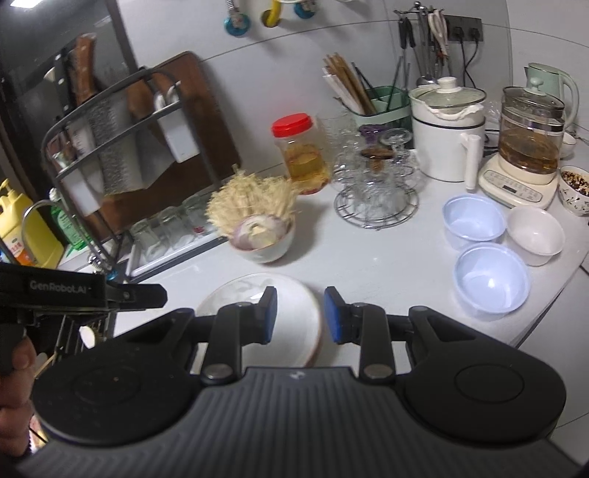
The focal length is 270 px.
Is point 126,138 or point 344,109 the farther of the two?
point 344,109

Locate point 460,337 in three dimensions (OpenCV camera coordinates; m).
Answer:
(0.050, 0.034, 0.068)

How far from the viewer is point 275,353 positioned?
0.334 m

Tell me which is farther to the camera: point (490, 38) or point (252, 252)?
point (490, 38)

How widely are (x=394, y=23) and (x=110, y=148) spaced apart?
0.729 metres

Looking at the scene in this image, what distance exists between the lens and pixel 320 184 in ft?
2.054

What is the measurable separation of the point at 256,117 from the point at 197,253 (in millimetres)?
335

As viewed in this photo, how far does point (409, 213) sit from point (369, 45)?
0.445m

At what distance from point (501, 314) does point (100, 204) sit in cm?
68.3

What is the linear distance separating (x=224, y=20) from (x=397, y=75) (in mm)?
458

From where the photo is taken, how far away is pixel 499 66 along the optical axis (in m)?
0.682

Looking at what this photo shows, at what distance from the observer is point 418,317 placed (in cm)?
8.2

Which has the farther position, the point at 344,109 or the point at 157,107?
the point at 344,109

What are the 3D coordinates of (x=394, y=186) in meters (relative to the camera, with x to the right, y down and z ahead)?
(0.163, -0.070, 0.443)

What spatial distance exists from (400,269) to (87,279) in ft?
1.307

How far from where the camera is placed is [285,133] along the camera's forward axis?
554mm

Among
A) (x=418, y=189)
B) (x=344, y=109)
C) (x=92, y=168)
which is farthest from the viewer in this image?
(x=344, y=109)

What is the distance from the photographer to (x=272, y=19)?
466 millimetres

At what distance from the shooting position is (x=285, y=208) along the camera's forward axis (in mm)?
459

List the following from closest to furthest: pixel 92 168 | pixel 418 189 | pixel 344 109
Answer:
1. pixel 92 168
2. pixel 418 189
3. pixel 344 109

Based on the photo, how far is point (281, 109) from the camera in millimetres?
602

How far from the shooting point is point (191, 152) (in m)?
0.453

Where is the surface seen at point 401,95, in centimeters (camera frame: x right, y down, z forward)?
(25.8, -33.2, 59.5)
